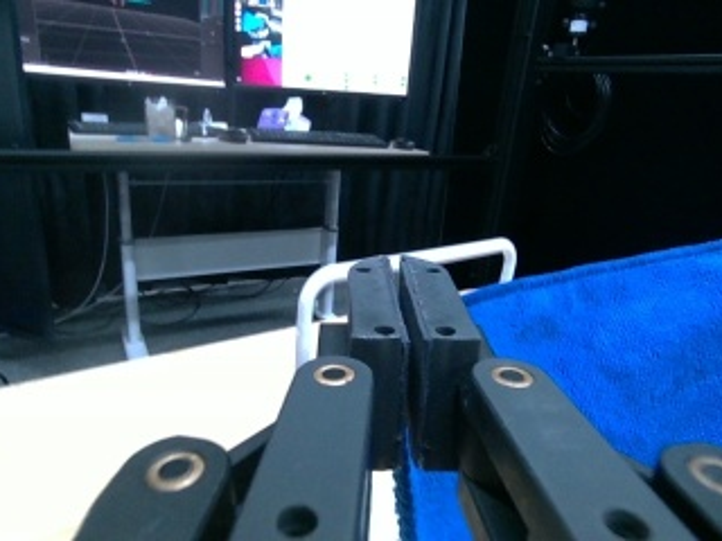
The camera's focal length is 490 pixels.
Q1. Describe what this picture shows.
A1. A dark gripper with its jaws together is in front of a white wire-like frame and a bright blue cloth on a pale surface, with a desk and two screens in the background.

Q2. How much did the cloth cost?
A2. Can't tell from the photo.

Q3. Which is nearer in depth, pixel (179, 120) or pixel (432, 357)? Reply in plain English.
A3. The closer one is pixel (432, 357).

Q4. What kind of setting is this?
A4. It looks like an indoor workspace or lab with dark curtains and a computer desk.

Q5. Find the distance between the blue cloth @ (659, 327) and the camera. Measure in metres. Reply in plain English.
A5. Close to 0.22 m.

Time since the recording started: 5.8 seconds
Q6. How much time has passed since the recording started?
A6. 5.8 seconds have passed since the recording started.

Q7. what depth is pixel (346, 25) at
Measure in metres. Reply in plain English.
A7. Estimated at 1.61 m.

